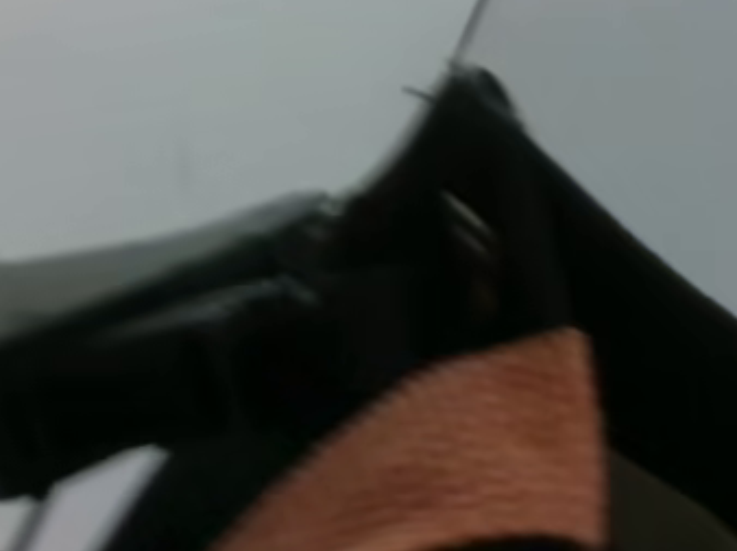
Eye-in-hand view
[INFO] closest to lens, the surface at (29, 473) or the surface at (668, 120): surface at (29, 473)
[INFO] direct distance the surface at (408, 231)–the surface at (251, 46) (millimetres): 707
[INFO] shallower of the surface at (155, 1) and the surface at (411, 192): surface at (411, 192)
[INFO] farther target (the surface at (408, 231), the surface at (79, 22)): surface at (79, 22)
